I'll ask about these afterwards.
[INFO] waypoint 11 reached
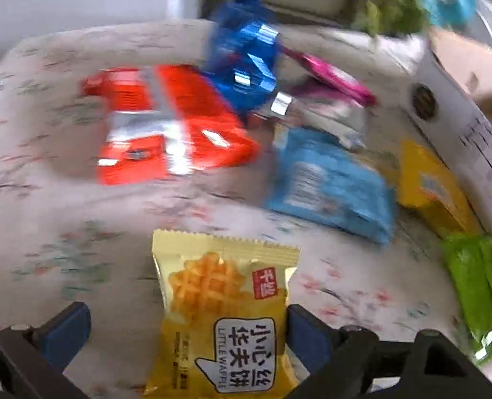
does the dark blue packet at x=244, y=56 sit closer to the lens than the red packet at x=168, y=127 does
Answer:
No.
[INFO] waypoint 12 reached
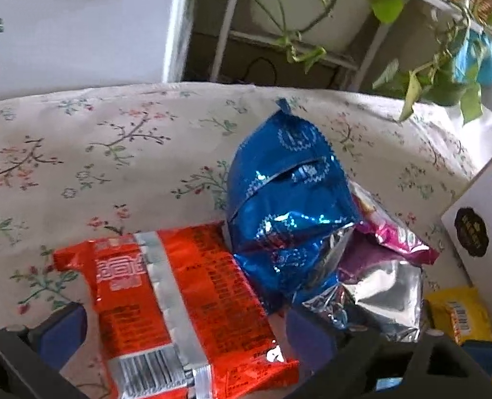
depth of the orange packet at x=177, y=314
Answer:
I'd say 5.7 inches.
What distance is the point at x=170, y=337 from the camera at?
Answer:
Somewhere near 5.4 inches.
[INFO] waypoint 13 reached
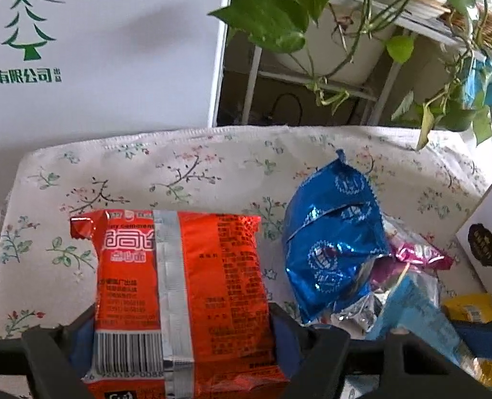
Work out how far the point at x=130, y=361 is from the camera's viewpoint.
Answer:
Depth: 4.2 inches.
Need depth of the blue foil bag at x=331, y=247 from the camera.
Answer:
The camera is 7.7 inches from the blue foil bag at x=331, y=247.
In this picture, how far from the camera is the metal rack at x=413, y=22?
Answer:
I'd estimate 11.9 inches.
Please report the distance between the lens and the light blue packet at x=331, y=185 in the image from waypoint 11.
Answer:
The light blue packet at x=331, y=185 in the image from waypoint 11 sits about 8.1 inches away.
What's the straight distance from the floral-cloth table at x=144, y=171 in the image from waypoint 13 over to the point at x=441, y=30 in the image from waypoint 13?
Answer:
Close to 13.8 inches.
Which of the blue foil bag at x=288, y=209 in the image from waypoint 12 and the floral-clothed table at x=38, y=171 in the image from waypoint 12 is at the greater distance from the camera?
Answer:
The floral-clothed table, by depth.
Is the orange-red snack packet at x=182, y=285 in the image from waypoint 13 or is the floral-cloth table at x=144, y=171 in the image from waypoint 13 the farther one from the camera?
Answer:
The floral-cloth table.
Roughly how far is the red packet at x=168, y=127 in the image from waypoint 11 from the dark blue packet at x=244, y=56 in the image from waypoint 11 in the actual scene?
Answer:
That's roughly 3.1 inches.
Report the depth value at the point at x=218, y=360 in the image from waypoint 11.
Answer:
Its depth is about 4.5 inches.
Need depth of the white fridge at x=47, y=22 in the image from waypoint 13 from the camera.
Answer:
Roughly 10.3 inches from the viewpoint.
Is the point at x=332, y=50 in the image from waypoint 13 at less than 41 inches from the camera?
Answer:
Yes.
